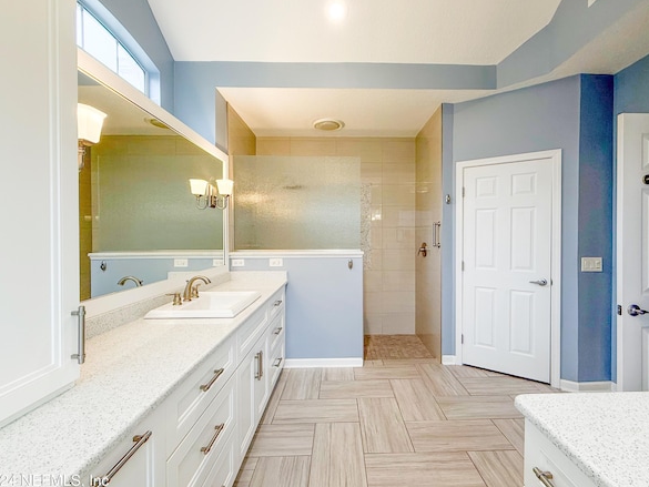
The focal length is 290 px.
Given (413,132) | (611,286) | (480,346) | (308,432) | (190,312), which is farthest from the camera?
(413,132)

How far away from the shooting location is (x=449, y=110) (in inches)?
113

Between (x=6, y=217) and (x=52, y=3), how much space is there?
0.59m

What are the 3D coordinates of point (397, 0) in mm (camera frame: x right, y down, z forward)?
(533, -1768, 2094)

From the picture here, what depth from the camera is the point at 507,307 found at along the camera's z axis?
268 centimetres

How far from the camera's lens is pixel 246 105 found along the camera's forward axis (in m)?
2.92

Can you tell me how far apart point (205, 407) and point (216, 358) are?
0.61 ft

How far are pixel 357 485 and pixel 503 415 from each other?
1.26 metres

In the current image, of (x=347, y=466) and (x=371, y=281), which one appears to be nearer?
(x=347, y=466)

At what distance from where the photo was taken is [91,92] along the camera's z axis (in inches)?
50.1

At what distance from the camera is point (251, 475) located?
162 cm

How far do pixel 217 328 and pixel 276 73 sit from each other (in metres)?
2.22

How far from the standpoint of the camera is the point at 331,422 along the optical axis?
6.78 feet

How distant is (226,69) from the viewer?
2549 mm

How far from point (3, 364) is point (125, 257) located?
0.88 metres

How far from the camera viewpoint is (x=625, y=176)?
5.79 feet

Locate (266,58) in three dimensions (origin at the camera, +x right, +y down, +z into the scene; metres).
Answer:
(-0.50, -1.61, 2.51)

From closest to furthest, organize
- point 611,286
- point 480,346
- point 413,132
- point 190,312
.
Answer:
1. point 190,312
2. point 611,286
3. point 480,346
4. point 413,132

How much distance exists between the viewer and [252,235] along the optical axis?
9.75 ft

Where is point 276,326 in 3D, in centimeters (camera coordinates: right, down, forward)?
(-41, 71, 253)

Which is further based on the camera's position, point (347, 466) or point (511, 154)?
point (511, 154)

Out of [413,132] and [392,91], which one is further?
[413,132]

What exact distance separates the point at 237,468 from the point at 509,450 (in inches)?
62.8
